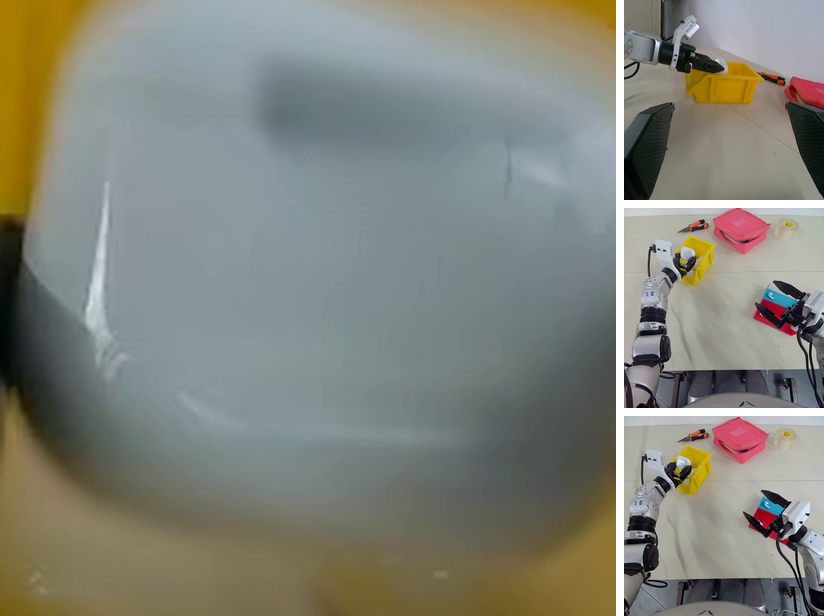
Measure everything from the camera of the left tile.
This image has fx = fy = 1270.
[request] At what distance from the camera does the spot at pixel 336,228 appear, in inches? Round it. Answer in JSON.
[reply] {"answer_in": 4}
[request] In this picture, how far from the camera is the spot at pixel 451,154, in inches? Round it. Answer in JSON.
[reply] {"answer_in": 4}
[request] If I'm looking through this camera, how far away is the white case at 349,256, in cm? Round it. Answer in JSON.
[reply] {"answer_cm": 9}
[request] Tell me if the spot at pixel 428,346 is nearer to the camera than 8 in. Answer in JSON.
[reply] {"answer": true}
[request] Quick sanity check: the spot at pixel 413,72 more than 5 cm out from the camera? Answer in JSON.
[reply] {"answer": true}
